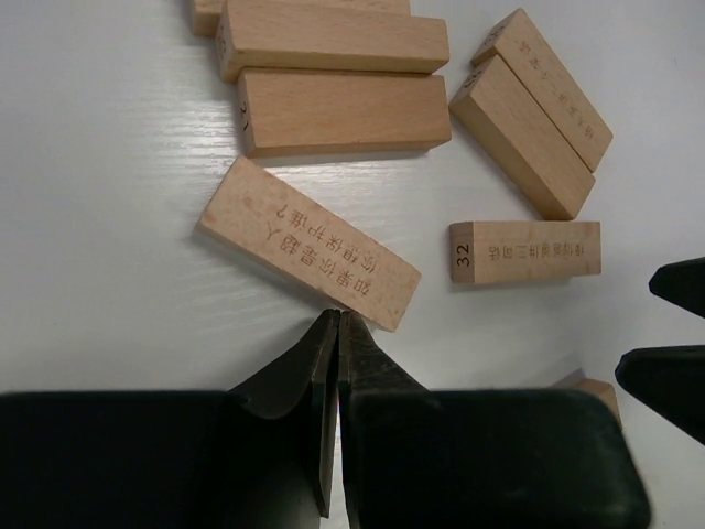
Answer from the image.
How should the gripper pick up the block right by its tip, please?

Gently, by its long sides

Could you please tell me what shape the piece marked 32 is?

A rectangular block

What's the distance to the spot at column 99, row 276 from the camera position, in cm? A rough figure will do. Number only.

12

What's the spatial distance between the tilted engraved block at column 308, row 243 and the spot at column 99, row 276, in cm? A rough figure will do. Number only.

6

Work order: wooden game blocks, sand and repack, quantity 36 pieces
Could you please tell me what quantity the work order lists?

The work order lists a quantity of 36 pieces.

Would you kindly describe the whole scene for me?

Several light wooden blocks, some engraved with Chinese characters, are scattered and grouped on a glossy white surface. Dark gripper parts reach in from the bottom of the view, with more dark shapes at the right edge.

